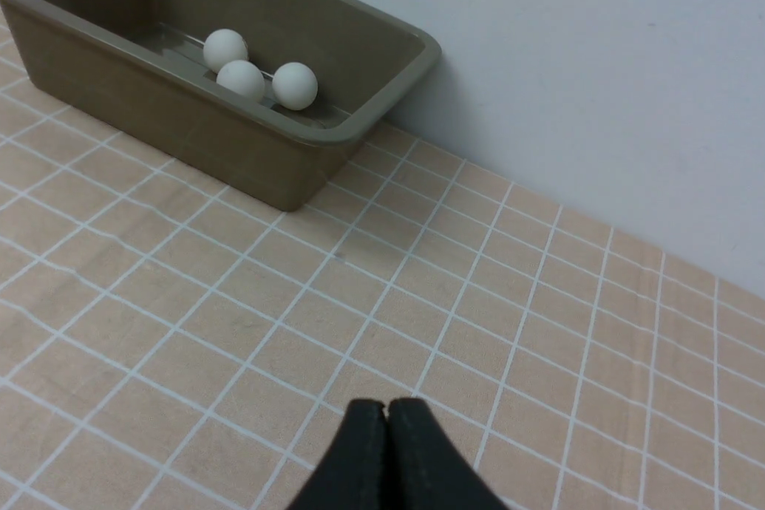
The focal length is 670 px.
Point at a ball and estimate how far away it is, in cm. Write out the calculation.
Pixel: (295, 80)
Edges: (278, 69), (311, 103)
Span in pixels = √((311 - 278)² + (103 - 69)²) = 47 px
Actual span ≈ 3.9 cm
Distance from the camera = focal length × actual span / span in pixels = 670 × 3.9 / 47 = 55.6 cm
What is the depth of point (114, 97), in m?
0.490
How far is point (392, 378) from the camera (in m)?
0.413
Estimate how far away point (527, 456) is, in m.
0.396
